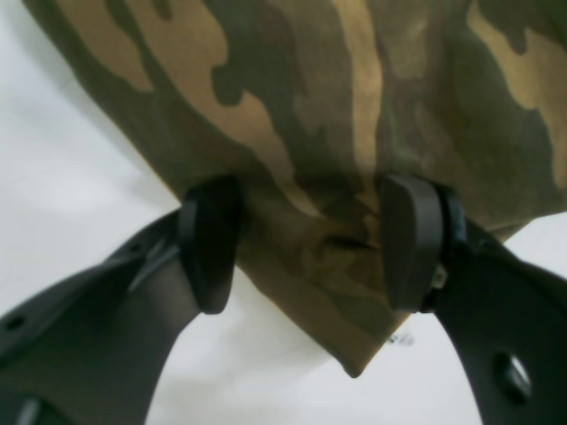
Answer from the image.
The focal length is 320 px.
Input: The surface at (139,92): less than 0.04 m from camera? Write 1 for yes and 0 for no.
Output: 0
Input: How far are the surface at (73,264) and the surface at (120,298) from each other?
Output: 0.070 m
Input: Is the separation between the surface at (131,284) and the camera under 0.04 m? Write 1 for yes and 0 for no.
Output: 0
Input: Check whether the distance from the camera to the surface at (120,298) exceeds 0.03 m. Write 1 for yes and 0 for no.
Output: 1
